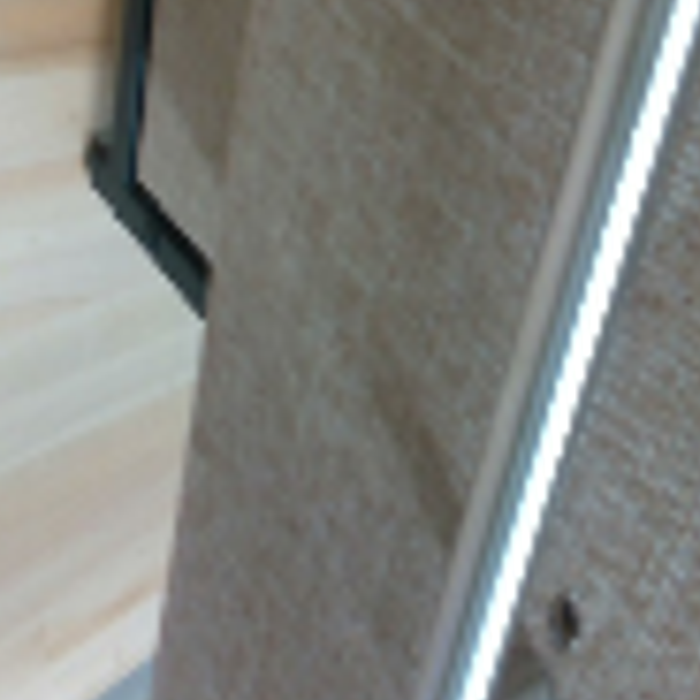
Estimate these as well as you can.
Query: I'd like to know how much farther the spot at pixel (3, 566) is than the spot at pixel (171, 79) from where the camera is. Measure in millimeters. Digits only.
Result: 131
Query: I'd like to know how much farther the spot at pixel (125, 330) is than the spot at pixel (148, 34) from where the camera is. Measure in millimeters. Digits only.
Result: 124
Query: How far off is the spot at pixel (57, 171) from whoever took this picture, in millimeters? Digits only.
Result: 490
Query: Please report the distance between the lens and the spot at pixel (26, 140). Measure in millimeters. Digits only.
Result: 469
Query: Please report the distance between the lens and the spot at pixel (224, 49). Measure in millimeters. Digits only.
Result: 422
